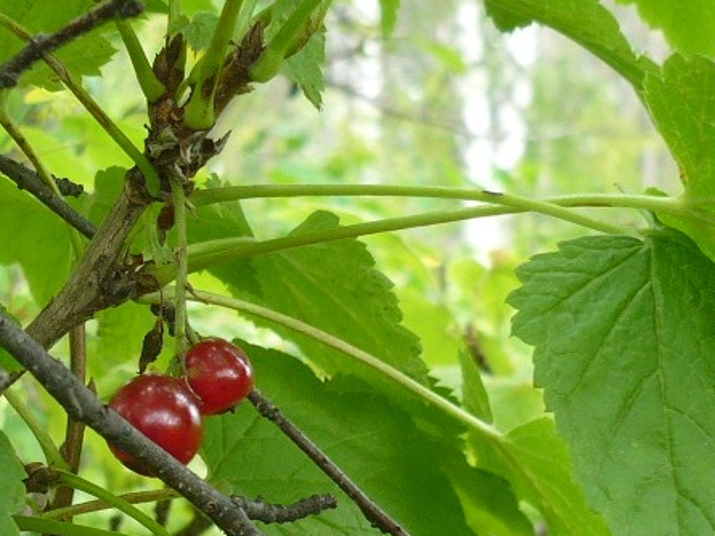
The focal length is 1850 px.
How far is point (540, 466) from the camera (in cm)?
22.9
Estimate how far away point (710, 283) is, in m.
0.192
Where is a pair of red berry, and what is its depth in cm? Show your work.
Location: (183, 398)
Endpoints: (111, 451), (246, 355)
Span in pixels = √((246 - 111)² + (451 - 355)²) = 166 px
Real span ≈ 1.7 cm
Depth = focal length × real span / span in pixels = 1850 × 1.7 / 166 = 18.9 cm
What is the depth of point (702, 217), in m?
0.194
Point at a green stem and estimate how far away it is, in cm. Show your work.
Location: (450, 194)
Endpoints: (193, 194), (675, 206)
Span in pixels = √((675 - 193)² + (206 - 194)²) = 482 px
Real span ≈ 5.0 cm
Depth = focal length × real span / span in pixels = 1850 × 5.0 / 482 = 19.2 cm
